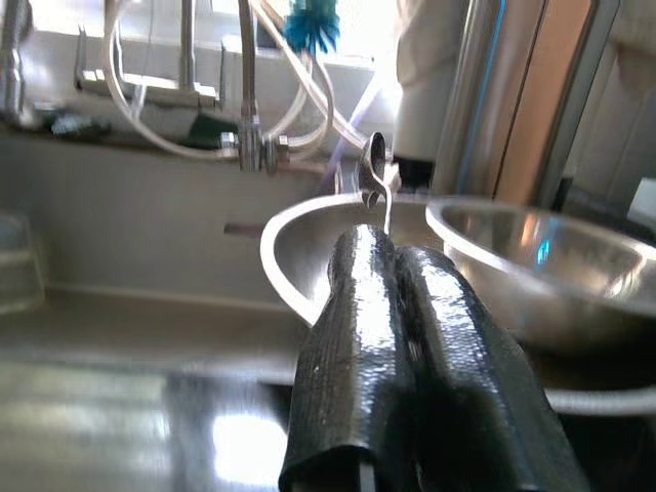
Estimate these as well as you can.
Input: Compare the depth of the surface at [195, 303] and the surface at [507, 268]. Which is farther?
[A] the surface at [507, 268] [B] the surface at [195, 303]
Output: B
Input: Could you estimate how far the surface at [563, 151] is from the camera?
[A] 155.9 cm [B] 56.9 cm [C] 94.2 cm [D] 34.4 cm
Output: D
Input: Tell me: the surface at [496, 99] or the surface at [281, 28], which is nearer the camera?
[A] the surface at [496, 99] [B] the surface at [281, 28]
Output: A
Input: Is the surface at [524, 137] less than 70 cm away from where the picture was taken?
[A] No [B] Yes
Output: B
